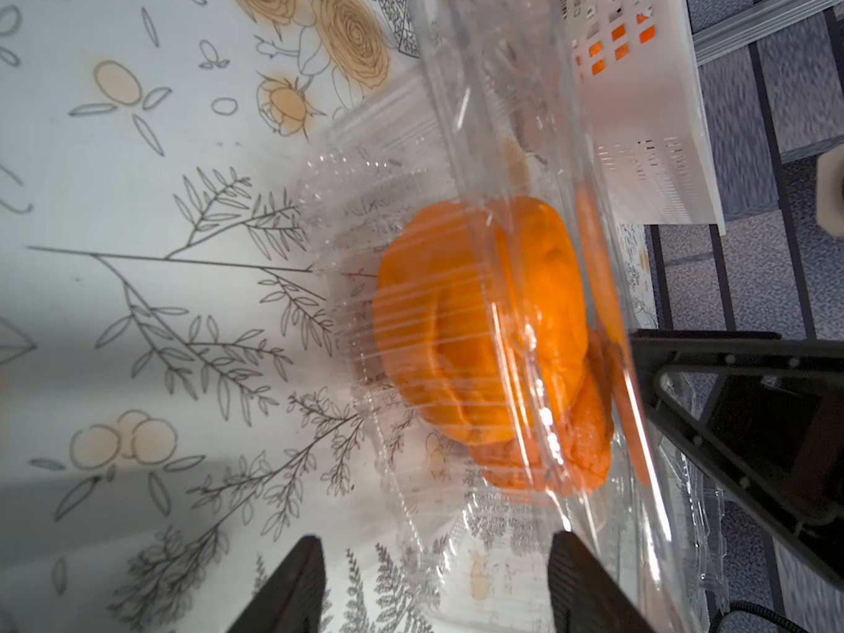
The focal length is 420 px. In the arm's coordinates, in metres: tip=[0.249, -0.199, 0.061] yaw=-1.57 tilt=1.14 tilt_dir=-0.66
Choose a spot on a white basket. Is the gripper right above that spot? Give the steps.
White basket: at (626, 18)
Where the gripper would land: (311, 533)
Offset right in the picture: about 0.097 m
Offset up in the picture: about 0.219 m
Picture right, in the arm's axes = (cos(yaw), sin(yaw)) = (cos(-1.57), sin(-1.57)) = (0.001, -1.000)
Picture up, in the arm's axes = (-sin(yaw), cos(yaw)) = (1.000, 0.001)
Move = offset right * picture right + offset up * picture up = 0.097 * (0.001, -1.000) + 0.219 * (1.000, 0.001) = (0.219, -0.097) m
Goal = tip + move = (0.249, -0.199) + (0.219, -0.097) = (0.468, -0.296) m
Length of the move = sqrt(0.219^2 + (-0.097)^2) = 0.240 m
Lined up (within 0.02 m)? 0.240 >= 0.02, so no
